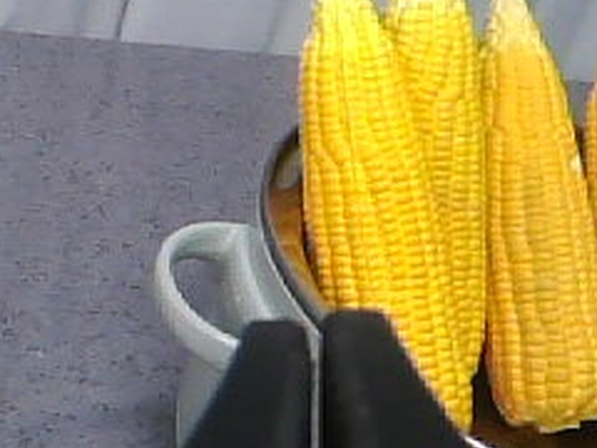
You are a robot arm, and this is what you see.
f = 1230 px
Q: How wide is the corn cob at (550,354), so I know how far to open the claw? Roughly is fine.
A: approx. 4cm
